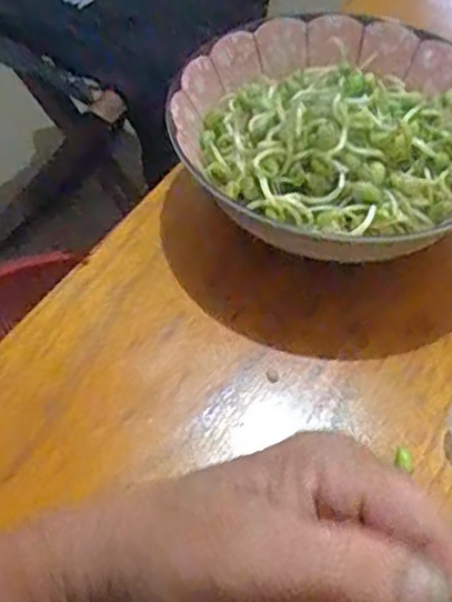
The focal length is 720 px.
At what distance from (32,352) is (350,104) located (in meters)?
0.191

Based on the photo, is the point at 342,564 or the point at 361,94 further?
the point at 361,94

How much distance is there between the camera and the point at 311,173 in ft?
1.123

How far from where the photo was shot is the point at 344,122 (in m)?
0.341

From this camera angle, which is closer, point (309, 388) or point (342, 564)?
point (342, 564)

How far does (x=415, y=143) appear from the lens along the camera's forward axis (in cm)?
36.1

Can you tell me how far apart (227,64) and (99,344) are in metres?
0.175

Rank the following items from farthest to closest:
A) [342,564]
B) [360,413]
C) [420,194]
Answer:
1. [420,194]
2. [360,413]
3. [342,564]

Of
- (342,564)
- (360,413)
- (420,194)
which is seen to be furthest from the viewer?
(420,194)

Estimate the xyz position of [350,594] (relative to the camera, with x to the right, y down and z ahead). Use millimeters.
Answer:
(28, 67, 160)

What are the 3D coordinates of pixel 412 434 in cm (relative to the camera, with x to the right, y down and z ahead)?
(8.0, 5.7, 30.4)

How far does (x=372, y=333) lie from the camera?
1.108ft

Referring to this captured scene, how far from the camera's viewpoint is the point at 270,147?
0.343m

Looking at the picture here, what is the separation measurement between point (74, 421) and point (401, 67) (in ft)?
0.893

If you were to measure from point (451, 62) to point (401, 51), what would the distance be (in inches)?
1.21

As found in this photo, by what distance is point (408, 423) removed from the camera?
30.7 centimetres

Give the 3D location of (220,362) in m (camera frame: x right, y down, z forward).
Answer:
(-0.003, 0.028, 0.328)

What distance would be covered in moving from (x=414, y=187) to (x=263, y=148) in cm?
7.8

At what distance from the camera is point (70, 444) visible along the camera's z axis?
29.9 centimetres

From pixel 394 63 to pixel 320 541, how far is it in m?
0.325

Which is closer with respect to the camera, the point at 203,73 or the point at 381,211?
the point at 381,211

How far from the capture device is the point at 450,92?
0.392 m

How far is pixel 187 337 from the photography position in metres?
0.335
